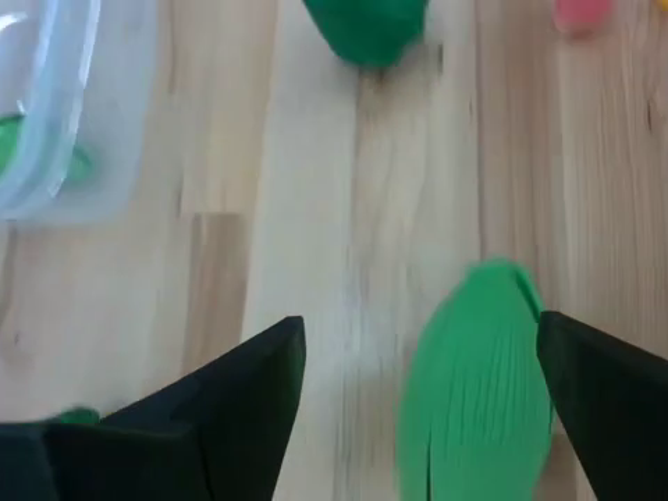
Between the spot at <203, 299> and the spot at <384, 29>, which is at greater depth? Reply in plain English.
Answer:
The spot at <203, 299> is further.
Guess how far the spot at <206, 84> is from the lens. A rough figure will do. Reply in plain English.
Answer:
Roughly 23 centimeters.
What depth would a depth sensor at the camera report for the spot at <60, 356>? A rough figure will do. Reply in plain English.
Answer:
Around 22 centimeters.
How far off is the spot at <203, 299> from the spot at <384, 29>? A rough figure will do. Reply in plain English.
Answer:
Roughly 14 centimeters in a straight line.
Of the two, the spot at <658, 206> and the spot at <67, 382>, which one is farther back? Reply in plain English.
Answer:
I think the spot at <67, 382>.
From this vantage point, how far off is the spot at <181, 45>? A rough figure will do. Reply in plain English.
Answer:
Roughly 24 centimeters from the viewpoint.
